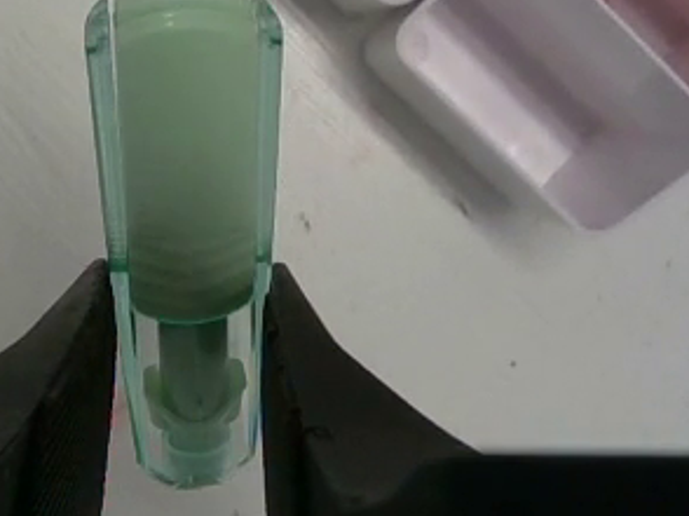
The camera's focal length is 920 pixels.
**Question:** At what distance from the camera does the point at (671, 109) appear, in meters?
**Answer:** 0.294 m, roughly.

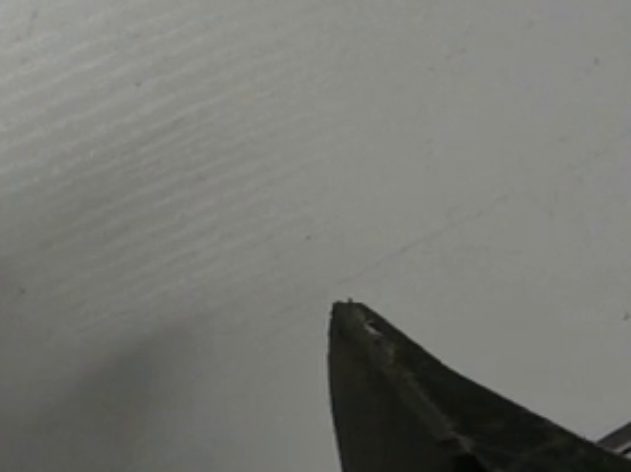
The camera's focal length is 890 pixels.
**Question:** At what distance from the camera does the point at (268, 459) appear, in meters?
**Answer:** 0.260 m, roughly.

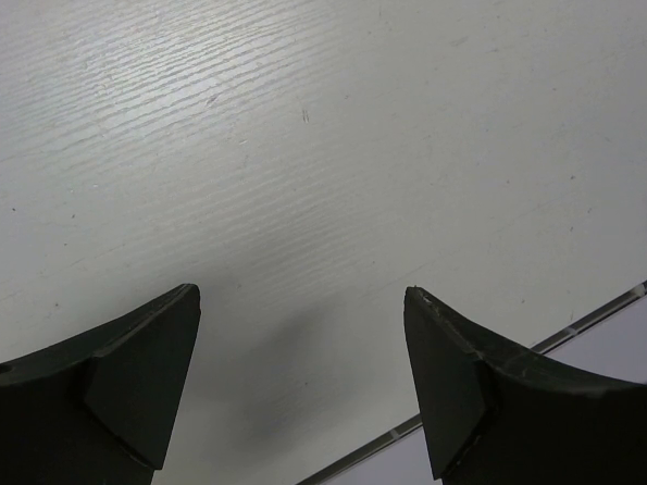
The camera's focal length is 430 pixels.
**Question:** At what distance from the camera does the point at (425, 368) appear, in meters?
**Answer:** 0.119 m, roughly.

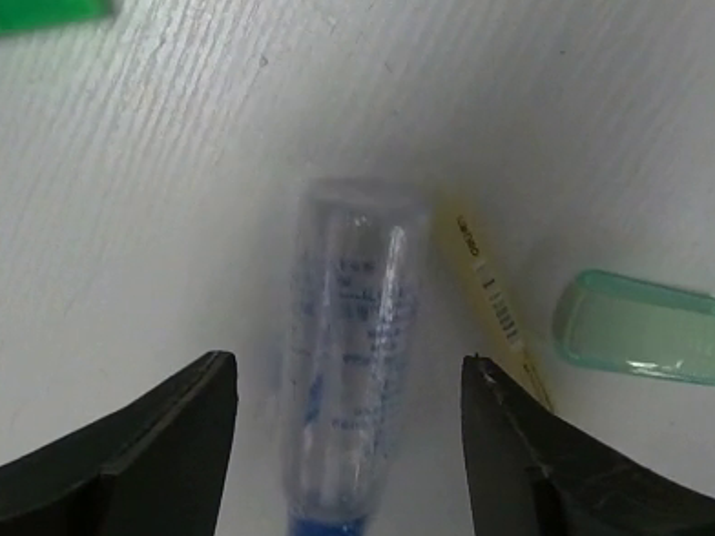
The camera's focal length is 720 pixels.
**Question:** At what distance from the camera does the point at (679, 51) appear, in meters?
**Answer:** 0.181 m, roughly.

